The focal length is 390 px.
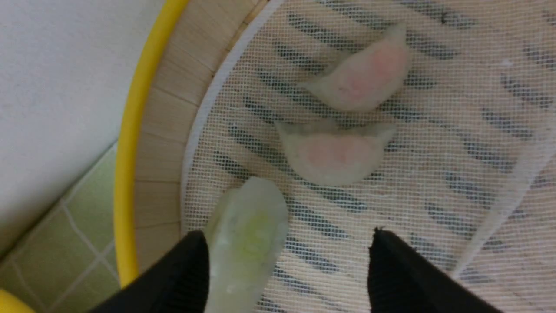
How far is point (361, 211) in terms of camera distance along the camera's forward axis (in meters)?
0.136

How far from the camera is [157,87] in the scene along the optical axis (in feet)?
0.467

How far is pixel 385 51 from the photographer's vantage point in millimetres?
142

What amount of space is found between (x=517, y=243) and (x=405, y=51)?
2.94 inches

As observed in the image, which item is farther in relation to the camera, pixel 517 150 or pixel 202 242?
pixel 517 150

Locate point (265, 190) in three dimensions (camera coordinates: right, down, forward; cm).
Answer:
(-0.5, 1.0, 14.2)

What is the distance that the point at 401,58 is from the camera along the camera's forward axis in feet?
0.462

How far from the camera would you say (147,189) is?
0.477 feet

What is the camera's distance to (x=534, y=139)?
0.428 ft

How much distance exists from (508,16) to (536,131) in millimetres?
41

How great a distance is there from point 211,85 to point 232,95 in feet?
0.036

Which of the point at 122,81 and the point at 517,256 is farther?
the point at 122,81

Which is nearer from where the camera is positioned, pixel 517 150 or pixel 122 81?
pixel 517 150

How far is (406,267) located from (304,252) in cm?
5.3

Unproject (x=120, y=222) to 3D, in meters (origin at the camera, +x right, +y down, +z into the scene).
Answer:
(-0.054, 0.021, 0.133)

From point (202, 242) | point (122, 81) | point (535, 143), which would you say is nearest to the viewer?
point (202, 242)

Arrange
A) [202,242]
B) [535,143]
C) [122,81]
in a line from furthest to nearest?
[122,81], [535,143], [202,242]

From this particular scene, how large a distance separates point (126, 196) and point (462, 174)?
0.115 meters

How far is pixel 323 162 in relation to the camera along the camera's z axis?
0.138m

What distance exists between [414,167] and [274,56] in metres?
0.069

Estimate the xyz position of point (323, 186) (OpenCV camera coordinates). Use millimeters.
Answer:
(16, 9, 138)

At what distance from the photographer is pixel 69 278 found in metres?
0.205

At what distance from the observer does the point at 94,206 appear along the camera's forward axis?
0.677 feet
